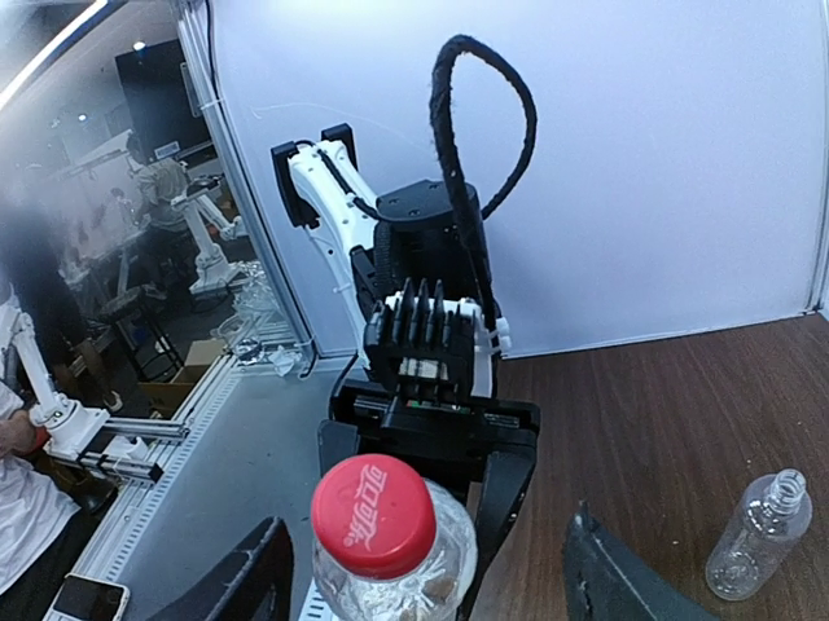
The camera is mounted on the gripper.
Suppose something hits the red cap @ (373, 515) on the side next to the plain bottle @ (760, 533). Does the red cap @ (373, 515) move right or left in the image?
Left
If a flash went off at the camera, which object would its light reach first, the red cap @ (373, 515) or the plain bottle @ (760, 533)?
The red cap
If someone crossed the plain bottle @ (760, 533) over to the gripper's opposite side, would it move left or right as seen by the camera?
Left
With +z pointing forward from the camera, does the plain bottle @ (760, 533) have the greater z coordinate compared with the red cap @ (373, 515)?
Yes
